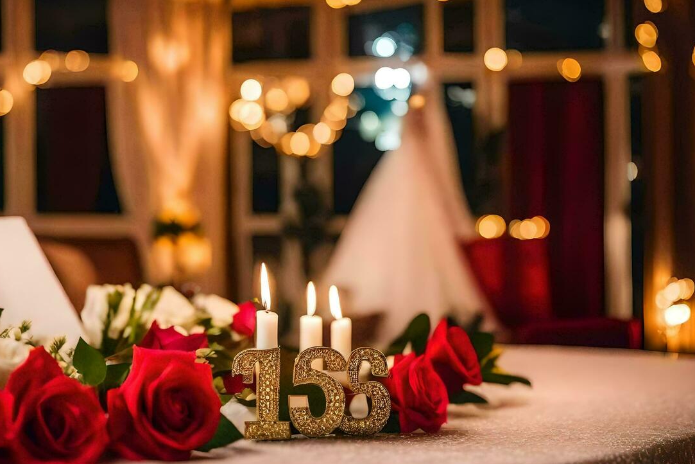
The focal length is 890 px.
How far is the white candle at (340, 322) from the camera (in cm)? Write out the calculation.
Opposite edges: (337, 287), (339, 352)
True span ≈ 8.1 cm
Span in the image = √((339 - 337)² + (352 - 287)²) = 65 px
Distance = focal length × true span / span in the image = 890 × 8.1 / 65 = 110.9 cm
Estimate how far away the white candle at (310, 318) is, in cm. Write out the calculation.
Opposite edges: (310, 281), (310, 347)
True span ≈ 7.9 cm
Span in the image = 347 - 281 = 66 px
Distance = focal length × true span / span in the image = 890 × 7.9 / 66 = 106.5 cm
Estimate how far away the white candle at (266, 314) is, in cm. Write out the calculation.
Opposite edges: (264, 263), (264, 350)
True span ≈ 9.8 cm
Span in the image = 350 - 263 = 87 px
Distance = focal length × true span / span in the image = 890 × 9.8 / 87 = 100.3 cm
